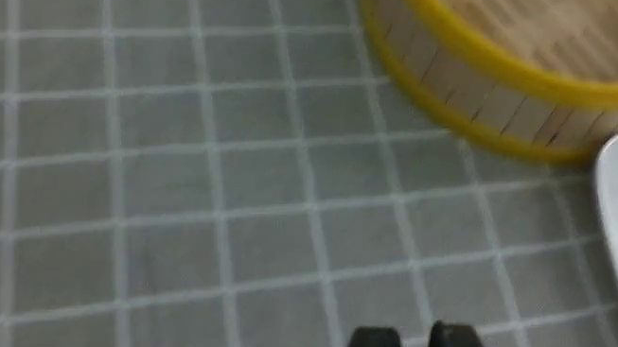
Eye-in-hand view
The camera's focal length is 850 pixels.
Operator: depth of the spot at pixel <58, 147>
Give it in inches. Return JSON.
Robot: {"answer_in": 16}
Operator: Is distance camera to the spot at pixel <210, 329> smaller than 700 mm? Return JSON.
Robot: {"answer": true}
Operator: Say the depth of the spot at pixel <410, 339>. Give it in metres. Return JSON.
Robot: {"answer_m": 0.38}
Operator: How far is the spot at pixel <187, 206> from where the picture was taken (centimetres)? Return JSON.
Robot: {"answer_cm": 40}
